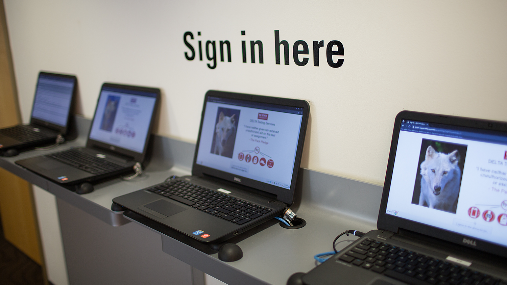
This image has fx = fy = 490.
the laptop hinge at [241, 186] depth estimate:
1.25 m
